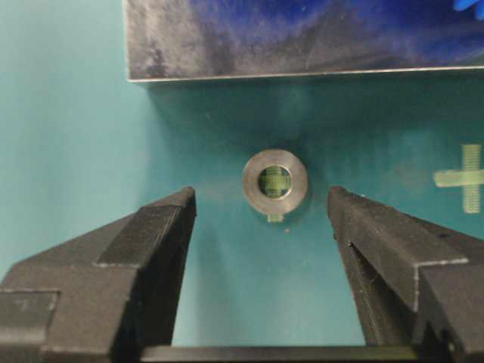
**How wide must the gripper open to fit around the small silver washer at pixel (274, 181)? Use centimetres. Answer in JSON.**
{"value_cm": 2.3}

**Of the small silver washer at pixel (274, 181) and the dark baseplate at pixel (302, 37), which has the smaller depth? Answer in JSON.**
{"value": "dark baseplate"}

